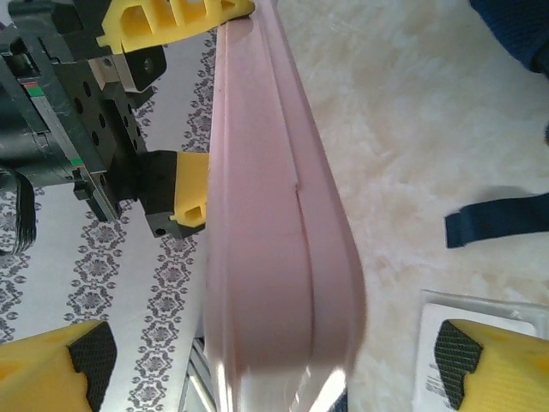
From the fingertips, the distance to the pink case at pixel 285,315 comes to 43 mm.
